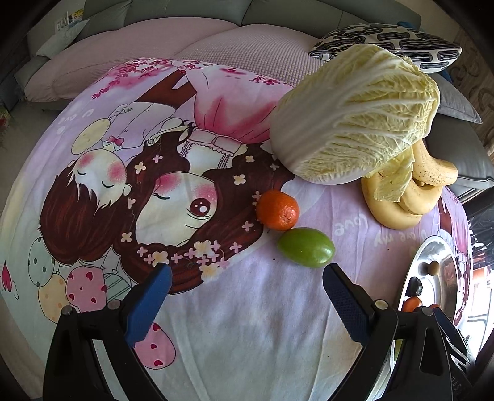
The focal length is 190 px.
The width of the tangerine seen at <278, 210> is 4.0 centimetres.
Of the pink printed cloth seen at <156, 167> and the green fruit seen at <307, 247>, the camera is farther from the pink printed cloth.
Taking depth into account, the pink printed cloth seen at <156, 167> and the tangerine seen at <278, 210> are 13.6 centimetres apart.
